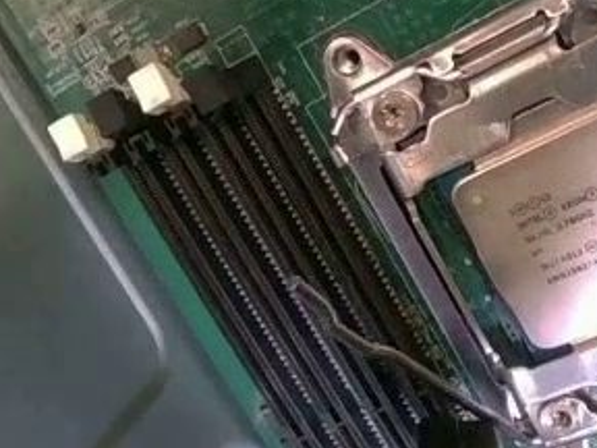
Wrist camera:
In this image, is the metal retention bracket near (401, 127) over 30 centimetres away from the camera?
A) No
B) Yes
A

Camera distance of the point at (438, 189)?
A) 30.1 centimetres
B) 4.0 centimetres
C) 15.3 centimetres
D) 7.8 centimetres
C

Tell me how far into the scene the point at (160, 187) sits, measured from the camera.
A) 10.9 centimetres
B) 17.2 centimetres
B

